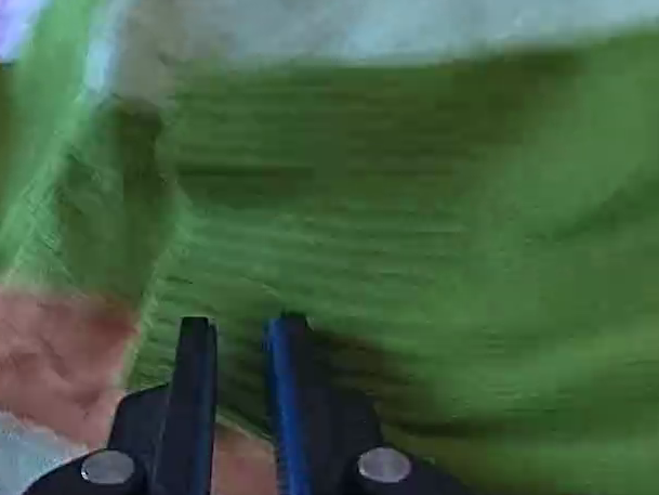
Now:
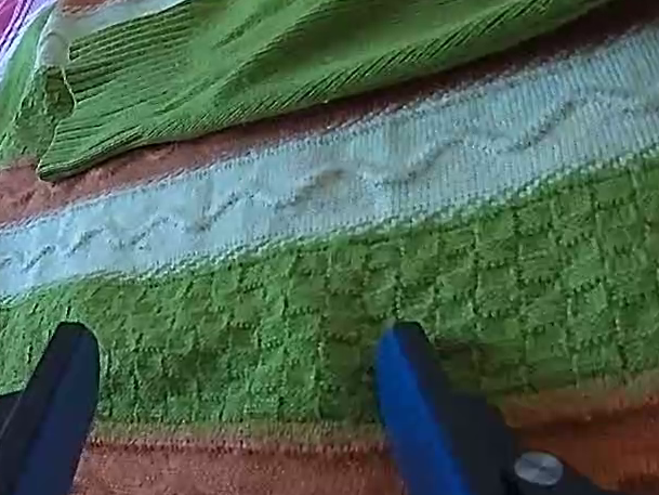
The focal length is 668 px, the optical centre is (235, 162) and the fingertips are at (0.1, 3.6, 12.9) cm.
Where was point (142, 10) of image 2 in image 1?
[326, 33]
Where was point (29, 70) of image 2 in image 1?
[79, 73]
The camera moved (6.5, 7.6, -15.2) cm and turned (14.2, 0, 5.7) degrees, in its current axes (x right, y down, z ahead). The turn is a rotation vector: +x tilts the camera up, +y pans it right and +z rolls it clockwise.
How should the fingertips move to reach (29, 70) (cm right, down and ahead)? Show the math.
Same point in image 1: (79, 73)
Lens distortion: small
With the camera's turn undone = (79, 73) rotated by (-14.2, 0, -5.7) degrees = (79, 255)
Disparity in y = 255 - 70 = 185 px
Pixels from centre = 255 - 162 = 93 px
Depth = (focal length * move down - pixels from centre * move ahead) / disparity = (668 * 7.6 - 93 * (-15.2)) / 185 = (5076.8 - (-1413.6)) / 185 = 6490.4 / 185 = 35.1 cm
Right of the camera: about -11.2 cm
Down from the camera: about -5.0 cm
Offset = (right, down, depth) - fingertips = (-11.2, -5.0, 35.1) - (0.1, 3.6, 12.9) = (-11.3, -8.6, 22.2) cm
Would the fingertips close on that exact spot? no
